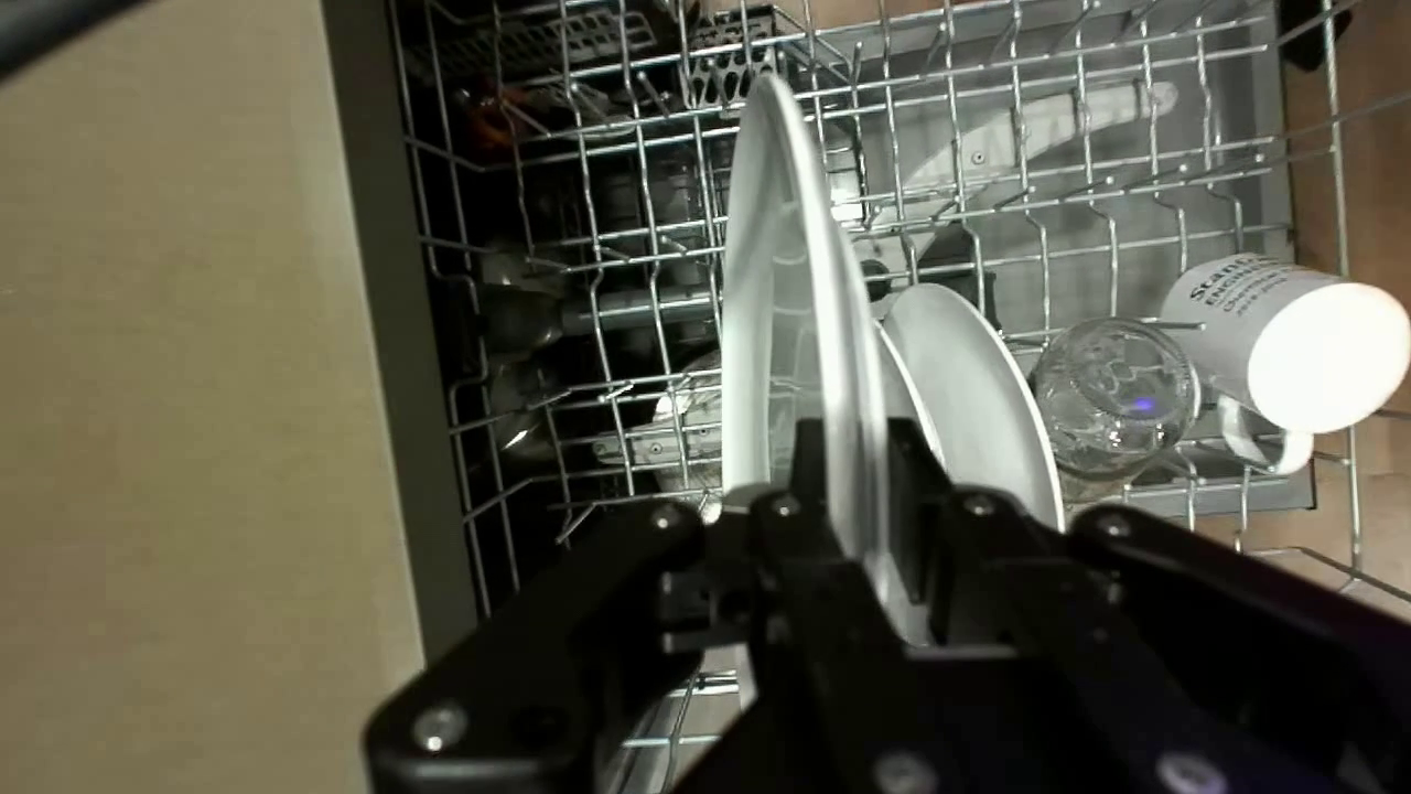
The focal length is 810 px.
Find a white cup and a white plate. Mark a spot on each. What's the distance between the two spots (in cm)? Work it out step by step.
White cup: at (1301, 349), depth ≈ 41.5 cm
White plate: at (972, 389), depth ≈ 40.8 cm
Gap in the image plane ≈ 17.2 cm
Depth gap = 41.5 - 40.8 = 0.7 cm
Straight-line distance = √(gap in the image plane² + depth gap²) = √(17.2² + 0.7²) = 17.2 cm
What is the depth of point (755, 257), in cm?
25.1
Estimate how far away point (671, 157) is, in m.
0.574
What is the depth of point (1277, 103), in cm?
51.8
